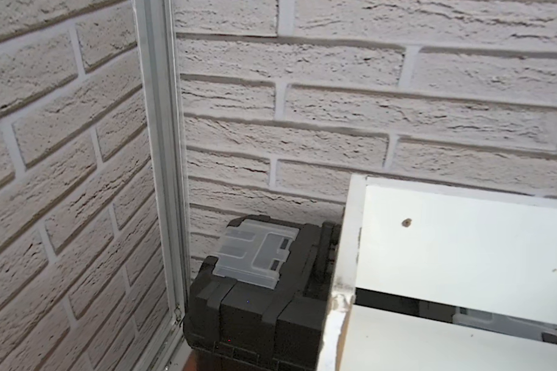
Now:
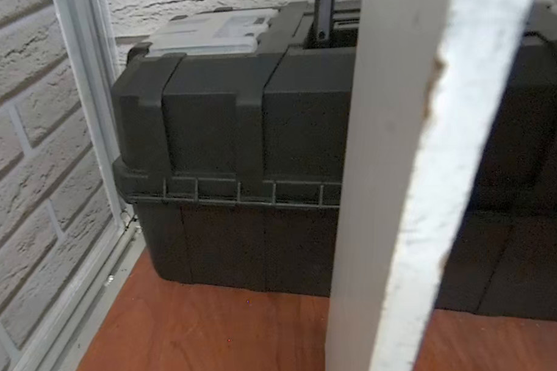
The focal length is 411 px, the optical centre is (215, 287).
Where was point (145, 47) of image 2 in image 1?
[213, 263]
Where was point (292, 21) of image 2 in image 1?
[304, 251]
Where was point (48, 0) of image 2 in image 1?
[151, 192]
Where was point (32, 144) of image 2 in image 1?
[130, 284]
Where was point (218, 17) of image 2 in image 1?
[258, 233]
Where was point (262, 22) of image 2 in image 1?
[285, 246]
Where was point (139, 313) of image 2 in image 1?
out of view
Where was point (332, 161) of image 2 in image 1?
[312, 359]
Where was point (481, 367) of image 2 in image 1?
out of view
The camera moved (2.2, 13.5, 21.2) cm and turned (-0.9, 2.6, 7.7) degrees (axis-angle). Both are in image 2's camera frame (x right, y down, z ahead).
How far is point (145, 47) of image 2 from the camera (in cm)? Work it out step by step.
Same point in image 1: (213, 263)
Lens distortion: small, but non-square pixels can throw off triangulation
Estimated depth ≈ 30.7 cm
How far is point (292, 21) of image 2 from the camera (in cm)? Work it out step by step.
Same point in image 1: (304, 251)
Lens distortion: small, but non-square pixels can throw off triangulation
Estimated depth ≈ 32.3 cm
